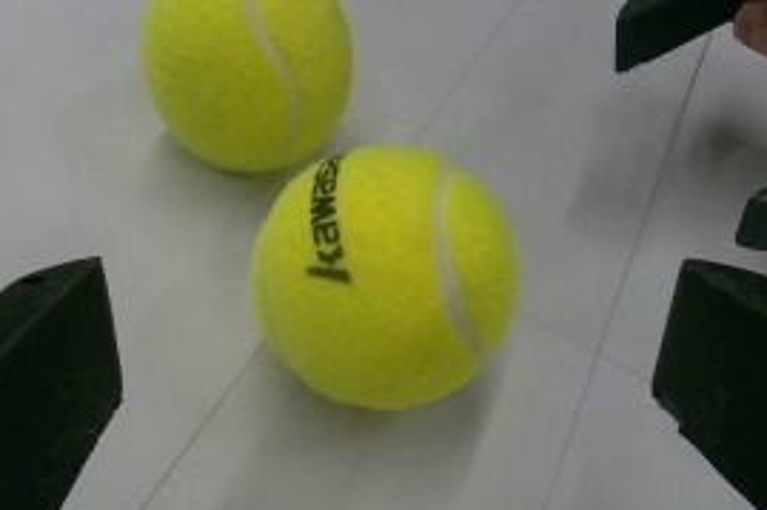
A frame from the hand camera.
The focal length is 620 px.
Is the tennis ball at [383, 257] more than 4.9 in wide, edge to edge?
Answer: No
